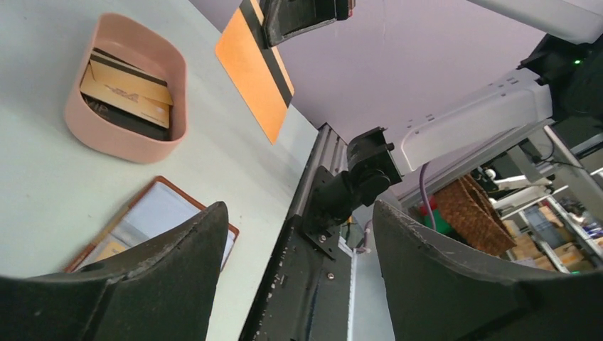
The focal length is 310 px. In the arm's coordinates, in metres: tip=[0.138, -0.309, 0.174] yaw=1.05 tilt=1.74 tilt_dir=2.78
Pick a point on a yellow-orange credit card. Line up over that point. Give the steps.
Yellow-orange credit card: at (252, 62)
Spot straight below the gripper: (146, 328)
Gap right in the picture: about -0.052 m (as if seen from straight overhead; perspective puts the point's pixel right of the landing spot)
Gap up in the picture: about 0.079 m
Picture right, in the arm's axes = (cos(yaw), sin(yaw)) = (cos(1.05), sin(1.05)) = (0.498, 0.867)
Picture up, in the arm's axes = (-sin(yaw), cos(yaw)) = (-0.867, 0.498)
Move = gap right * picture right + gap up * picture up = -0.052 * (0.498, 0.867) + 0.079 * (-0.867, 0.498) = (-0.094, -0.006) m
Target = tip + move = (0.138, -0.309) + (-0.094, -0.006) = (0.044, -0.315) m
Distance to move = sqrt((-0.094)^2 + (-0.006)^2) = 0.094 m
Already lined up (within 0.02 m)? 0.094 >= 0.02, so no
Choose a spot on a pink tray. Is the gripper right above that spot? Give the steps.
Pink tray: at (122, 37)
Spot straight below the gripper: (146, 328)
Gap right in the picture: about -0.166 m
Gap up in the picture: about 0.282 m
Picture right, in the arm's axes = (cos(yaw), sin(yaw)) = (cos(1.05), sin(1.05)) = (0.498, 0.867)
Picture up, in the arm's axes = (-sin(yaw), cos(yaw)) = (-0.867, 0.498)
Move = gap right * picture right + gap up * picture up = -0.166 * (0.498, 0.867) + 0.282 * (-0.867, 0.498) = (-0.327, -0.003) m
Target = tip + move = (0.138, -0.309) + (-0.327, -0.003) = (-0.189, -0.312) m
Distance to move = sqrt((-0.327)^2 + (-0.003)^2) = 0.327 m
Lined up (within 0.02 m)? 0.327 >= 0.02, so no
